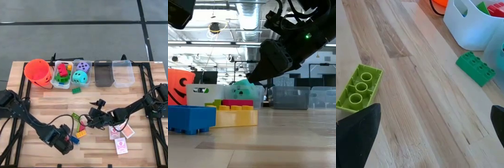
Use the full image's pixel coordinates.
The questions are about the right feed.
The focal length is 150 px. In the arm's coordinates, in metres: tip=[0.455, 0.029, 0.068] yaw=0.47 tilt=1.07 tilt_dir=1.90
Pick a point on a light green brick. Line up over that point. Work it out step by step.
Light green brick: at (359, 88)
Spot straight below the gripper: (413, 146)
Error right in the picture ≈ -0.071 m
Error up in the picture ≈ 0.053 m
Picture right, in the arm's axes = (cos(yaw), sin(yaw)) = (cos(0.47), sin(0.47)) = (0.892, 0.453)
Picture up, in the arm's axes = (-sin(yaw), cos(yaw)) = (-0.453, 0.892)
Move = error right * picture right + error up * picture up = -0.071 * (0.892, 0.453) + 0.053 * (-0.453, 0.892) = (-0.087, 0.015) m
New position = tip + move = (0.455, 0.029) + (-0.087, 0.015) = (0.368, 0.044) m
Distance to move = sqrt((-0.087)^2 + 0.015^2) = 0.088 m
Lined up to begin with (within 0.02 m)? 0.088 >= 0.02, so no
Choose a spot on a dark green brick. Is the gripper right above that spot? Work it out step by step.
Dark green brick: at (475, 67)
Spot straight below the gripper: (413, 146)
Error right in the picture ≈ 0.097 m
Error up in the picture ≈ 0.132 m
Picture right, in the arm's axes = (cos(yaw), sin(yaw)) = (cos(0.47), sin(0.47)) = (0.892, 0.453)
Picture up, in the arm's axes = (-sin(yaw), cos(yaw)) = (-0.453, 0.892)
Move = error right * picture right + error up * picture up = 0.097 * (0.892, 0.453) + 0.132 * (-0.453, 0.892) = (0.027, 0.162) m
New position = tip + move = (0.455, 0.029) + (0.027, 0.162) = (0.482, 0.191) m
Distance to move = sqrt(0.027^2 + 0.162^2) = 0.164 m
Lined up (within 0.02 m)? 0.164 >= 0.02, so no
